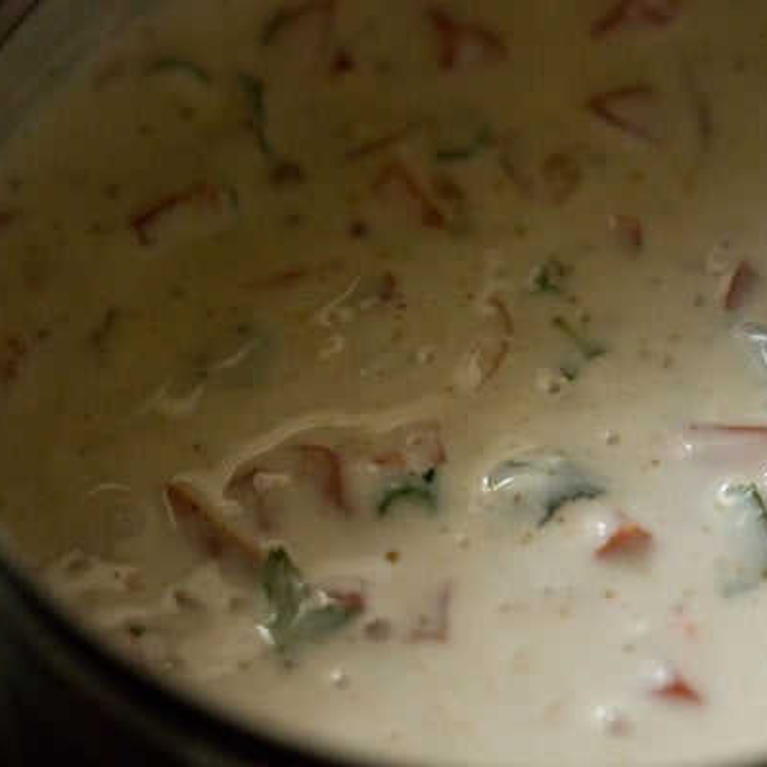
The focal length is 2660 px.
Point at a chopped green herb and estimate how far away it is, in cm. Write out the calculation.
Location: (541, 482)
Edges: (484, 480), (604, 491)
Size in the image = √((604 - 484)² + (491 - 480)²) = 121 px
Actual size ≈ 1.6 cm
Distance = focal length × actual size / size in the image = 2660 × 1.6 / 121 = 35.2 cm
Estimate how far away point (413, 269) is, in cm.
37.9
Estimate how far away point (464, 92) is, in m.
0.400
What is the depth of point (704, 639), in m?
0.338
